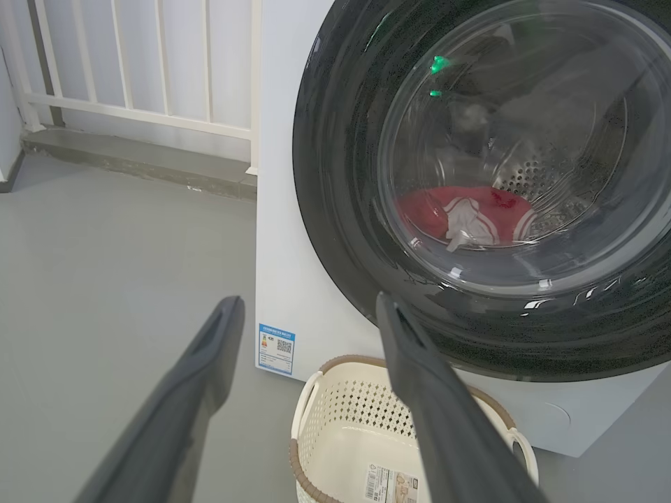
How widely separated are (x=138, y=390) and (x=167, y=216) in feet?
2.070

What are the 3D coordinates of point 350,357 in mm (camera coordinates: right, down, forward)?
(22, 156, 506)

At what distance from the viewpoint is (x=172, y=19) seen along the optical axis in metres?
0.950

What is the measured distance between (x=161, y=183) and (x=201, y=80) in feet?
1.321

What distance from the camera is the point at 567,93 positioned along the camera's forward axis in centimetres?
33.8

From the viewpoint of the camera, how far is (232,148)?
1.184 meters

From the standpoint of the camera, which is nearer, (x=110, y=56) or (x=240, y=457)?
(x=240, y=457)

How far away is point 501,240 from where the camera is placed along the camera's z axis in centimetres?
49.2

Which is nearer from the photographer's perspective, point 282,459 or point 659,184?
point 659,184

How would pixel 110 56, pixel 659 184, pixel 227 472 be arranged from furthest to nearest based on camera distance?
1. pixel 110 56
2. pixel 227 472
3. pixel 659 184

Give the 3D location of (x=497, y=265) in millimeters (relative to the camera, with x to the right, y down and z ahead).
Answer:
(210, 19, 448)

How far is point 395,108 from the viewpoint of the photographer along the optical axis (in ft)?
1.182

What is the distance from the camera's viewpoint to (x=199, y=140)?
1.192 m

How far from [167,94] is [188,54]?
0.490ft

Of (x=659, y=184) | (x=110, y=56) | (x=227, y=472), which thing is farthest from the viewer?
(x=110, y=56)

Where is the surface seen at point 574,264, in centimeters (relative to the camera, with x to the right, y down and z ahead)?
(27.4, 1.5, 39.3)

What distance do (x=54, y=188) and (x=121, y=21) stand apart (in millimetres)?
617

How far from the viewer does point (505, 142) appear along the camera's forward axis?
1.349 feet

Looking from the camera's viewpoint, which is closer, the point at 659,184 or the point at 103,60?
the point at 659,184

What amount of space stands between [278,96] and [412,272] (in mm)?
259

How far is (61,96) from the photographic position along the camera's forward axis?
1124mm

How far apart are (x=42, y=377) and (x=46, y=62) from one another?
114.3cm

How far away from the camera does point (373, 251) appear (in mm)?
414
